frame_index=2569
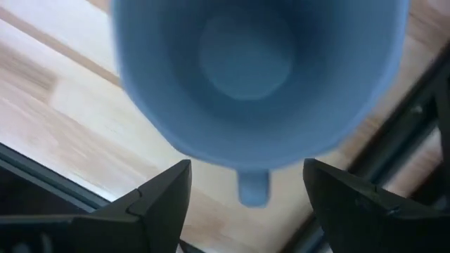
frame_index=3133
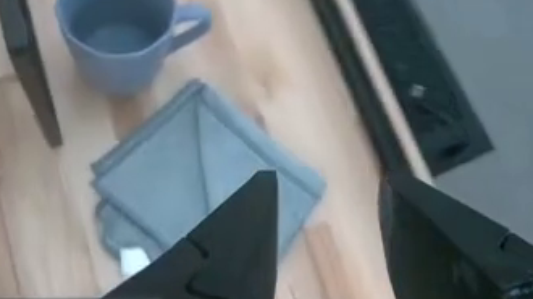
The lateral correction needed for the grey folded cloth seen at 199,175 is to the left.
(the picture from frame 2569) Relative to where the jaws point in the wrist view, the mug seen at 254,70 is 3.7 cm up.
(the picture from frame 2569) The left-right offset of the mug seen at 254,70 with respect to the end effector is 0.9 cm right.
